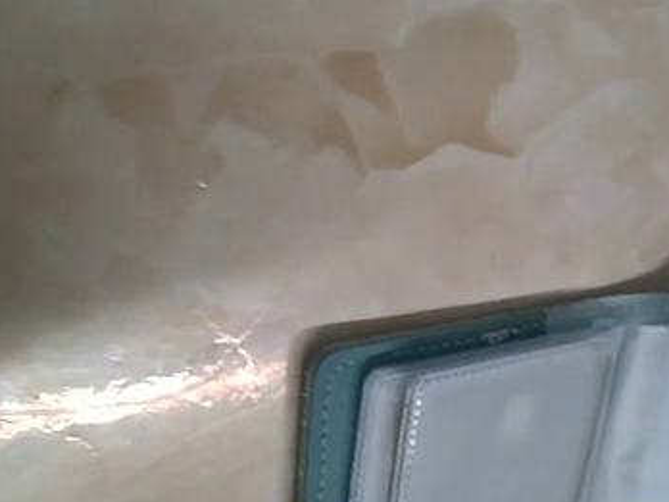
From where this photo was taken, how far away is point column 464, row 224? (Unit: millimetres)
approximately 147 millimetres
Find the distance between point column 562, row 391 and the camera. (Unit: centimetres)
approximately 16.1 centimetres
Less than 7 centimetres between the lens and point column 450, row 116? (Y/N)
N
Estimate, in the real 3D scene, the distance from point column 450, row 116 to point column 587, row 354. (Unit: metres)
approximately 0.062 metres
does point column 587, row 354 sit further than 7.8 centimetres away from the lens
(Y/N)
Y
